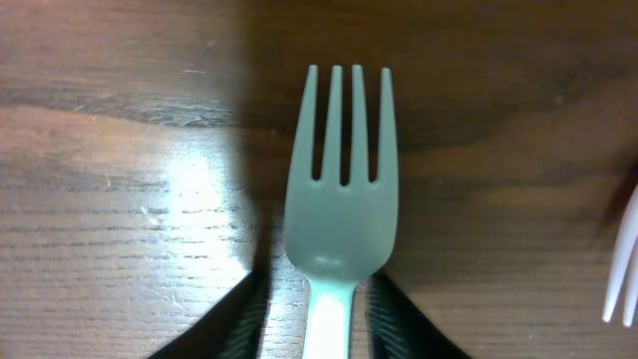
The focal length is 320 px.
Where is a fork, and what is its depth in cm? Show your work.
Pixel: (340, 217)
Opposite edges: (285, 209), (397, 215)
Span in pixels = sqrt((397 - 285)^2 + (215 - 209)^2) = 112 px
Physical span ≈ 2.6 cm
Depth = focal length * physical span / span in pixels = 320 * 2.6 / 112 = 7.4 cm
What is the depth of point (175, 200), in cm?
8.5
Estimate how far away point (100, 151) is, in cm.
7.9
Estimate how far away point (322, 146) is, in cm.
7.5
